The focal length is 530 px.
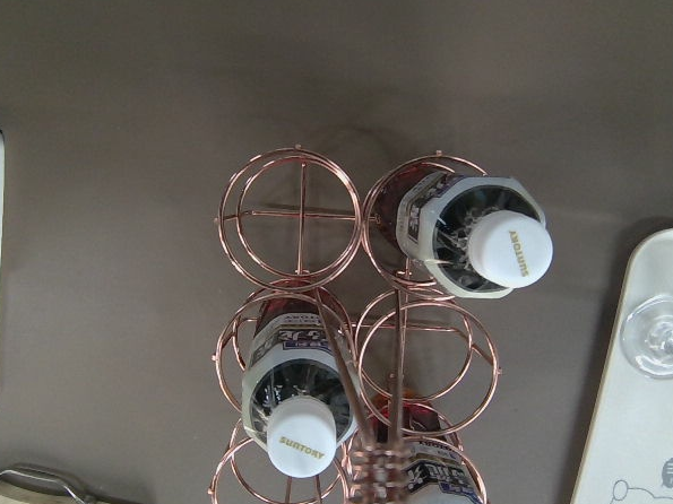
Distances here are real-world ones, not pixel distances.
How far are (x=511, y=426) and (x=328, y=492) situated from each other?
16.9 centimetres

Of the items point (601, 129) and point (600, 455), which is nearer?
point (601, 129)

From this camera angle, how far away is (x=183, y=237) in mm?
445

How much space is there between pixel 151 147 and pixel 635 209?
0.391 m

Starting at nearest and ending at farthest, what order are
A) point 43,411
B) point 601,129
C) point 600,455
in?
point 601,129
point 600,455
point 43,411

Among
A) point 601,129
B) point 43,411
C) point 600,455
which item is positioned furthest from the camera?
point 43,411

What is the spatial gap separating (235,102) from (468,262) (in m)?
0.265

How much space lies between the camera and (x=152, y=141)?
1.429 ft

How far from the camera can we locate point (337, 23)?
41.1 centimetres

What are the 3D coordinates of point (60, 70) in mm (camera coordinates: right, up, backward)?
(-228, 150, -433)

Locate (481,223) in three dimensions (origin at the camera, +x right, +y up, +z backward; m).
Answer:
(0.063, 0.013, -0.231)

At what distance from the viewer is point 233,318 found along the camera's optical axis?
1.434 feet

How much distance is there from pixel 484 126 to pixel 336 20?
5.55 inches

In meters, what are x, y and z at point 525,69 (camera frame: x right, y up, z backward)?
(0.144, 0.139, -0.406)

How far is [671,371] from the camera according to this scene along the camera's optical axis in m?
0.426

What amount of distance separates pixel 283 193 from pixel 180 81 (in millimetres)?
122

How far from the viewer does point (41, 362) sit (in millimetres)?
472

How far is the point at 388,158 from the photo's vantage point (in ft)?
1.388

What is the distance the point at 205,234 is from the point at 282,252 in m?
0.067

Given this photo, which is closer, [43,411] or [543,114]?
[543,114]

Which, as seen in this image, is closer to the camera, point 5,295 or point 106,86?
point 106,86

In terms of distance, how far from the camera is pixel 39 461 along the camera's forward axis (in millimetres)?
487

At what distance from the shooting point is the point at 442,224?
0.254 metres
